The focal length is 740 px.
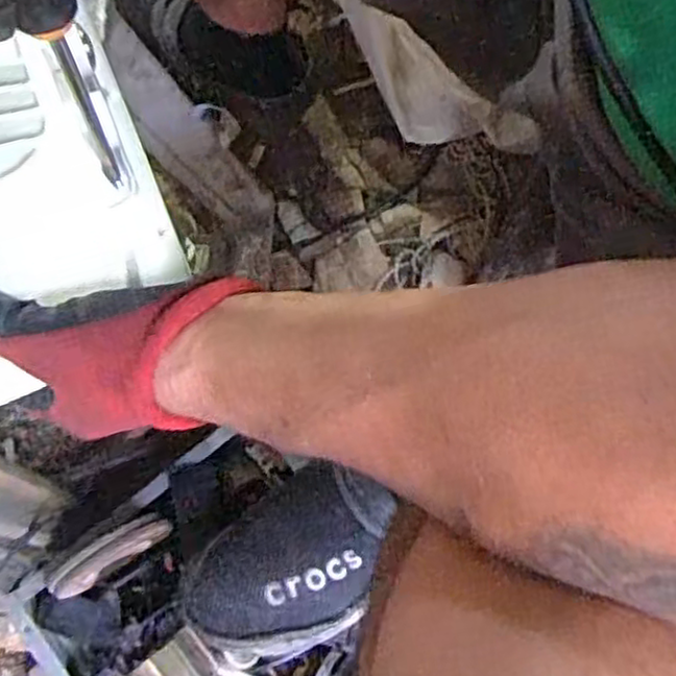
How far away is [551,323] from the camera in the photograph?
20.1cm

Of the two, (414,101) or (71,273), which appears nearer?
(71,273)

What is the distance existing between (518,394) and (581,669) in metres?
0.067

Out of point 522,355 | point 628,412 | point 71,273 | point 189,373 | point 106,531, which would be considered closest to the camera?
point 628,412

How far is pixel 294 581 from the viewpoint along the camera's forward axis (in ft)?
1.807

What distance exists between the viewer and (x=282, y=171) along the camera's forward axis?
0.780 metres

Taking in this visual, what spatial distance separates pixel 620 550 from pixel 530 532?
2.5 cm

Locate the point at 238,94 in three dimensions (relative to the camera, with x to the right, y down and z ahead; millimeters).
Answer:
(-107, -264, 791)

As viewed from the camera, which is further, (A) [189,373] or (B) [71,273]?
(B) [71,273]

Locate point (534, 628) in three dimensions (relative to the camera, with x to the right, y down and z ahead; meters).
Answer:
(0.051, 0.074, 0.192)

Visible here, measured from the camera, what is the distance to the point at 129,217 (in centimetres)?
36.9

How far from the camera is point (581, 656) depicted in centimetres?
18.2

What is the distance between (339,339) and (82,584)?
1.461 ft

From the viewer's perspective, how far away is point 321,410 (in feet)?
0.794

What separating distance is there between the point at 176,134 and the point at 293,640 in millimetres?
389

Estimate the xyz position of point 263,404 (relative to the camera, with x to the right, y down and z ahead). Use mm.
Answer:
(-26, 23, 263)

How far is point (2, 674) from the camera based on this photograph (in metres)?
0.688

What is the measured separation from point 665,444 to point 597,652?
56 mm

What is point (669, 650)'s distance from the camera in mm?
180

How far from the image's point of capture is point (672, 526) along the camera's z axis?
162 mm

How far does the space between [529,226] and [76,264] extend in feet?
1.622

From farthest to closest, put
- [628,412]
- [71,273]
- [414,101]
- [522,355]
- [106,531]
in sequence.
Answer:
[414,101], [106,531], [71,273], [522,355], [628,412]

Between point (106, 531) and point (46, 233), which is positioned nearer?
point (46, 233)
